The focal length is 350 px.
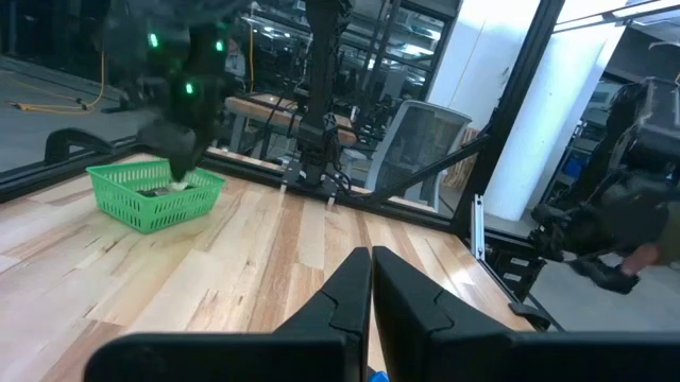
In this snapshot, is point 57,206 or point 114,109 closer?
point 57,206

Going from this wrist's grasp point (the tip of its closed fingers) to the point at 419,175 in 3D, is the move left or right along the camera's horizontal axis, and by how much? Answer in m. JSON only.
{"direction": "right", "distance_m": 0.162}

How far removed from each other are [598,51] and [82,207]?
4.250m

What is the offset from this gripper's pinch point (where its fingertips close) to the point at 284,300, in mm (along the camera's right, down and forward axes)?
(-78, 105, 291)

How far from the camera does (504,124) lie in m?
0.731

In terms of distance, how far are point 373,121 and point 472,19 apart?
1.517 m

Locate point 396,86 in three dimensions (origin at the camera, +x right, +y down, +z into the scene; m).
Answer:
(0.566, -1.122, 3.566)

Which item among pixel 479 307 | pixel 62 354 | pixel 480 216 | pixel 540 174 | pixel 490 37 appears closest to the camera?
pixel 62 354

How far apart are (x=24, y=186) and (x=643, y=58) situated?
5171mm

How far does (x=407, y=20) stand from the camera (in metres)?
3.487

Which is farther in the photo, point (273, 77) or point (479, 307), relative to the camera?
point (273, 77)

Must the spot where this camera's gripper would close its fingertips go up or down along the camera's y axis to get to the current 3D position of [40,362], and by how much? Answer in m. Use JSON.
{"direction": "down", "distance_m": 0.105}

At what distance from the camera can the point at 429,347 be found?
0.183 ft

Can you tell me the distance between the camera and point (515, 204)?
146.81 inches

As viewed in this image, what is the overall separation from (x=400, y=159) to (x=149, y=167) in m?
1.436

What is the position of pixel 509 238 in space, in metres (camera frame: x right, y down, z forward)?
(0.417, 0.109, 0.854)

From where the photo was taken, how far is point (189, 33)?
1.245 feet

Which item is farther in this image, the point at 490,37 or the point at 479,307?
the point at 490,37

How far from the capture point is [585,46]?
130.19 inches

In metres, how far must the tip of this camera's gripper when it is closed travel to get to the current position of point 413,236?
0.632

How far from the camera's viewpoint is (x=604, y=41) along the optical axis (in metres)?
3.289

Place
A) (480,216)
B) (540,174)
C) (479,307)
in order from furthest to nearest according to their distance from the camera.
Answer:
(540,174)
(480,216)
(479,307)

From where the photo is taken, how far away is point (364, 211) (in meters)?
0.781

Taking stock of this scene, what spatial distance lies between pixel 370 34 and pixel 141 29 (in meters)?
3.410

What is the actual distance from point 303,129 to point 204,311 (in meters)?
0.445

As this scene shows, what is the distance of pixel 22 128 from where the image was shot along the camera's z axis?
9.276 feet

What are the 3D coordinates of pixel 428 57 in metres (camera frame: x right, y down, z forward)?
(0.887, -1.405, 3.518)
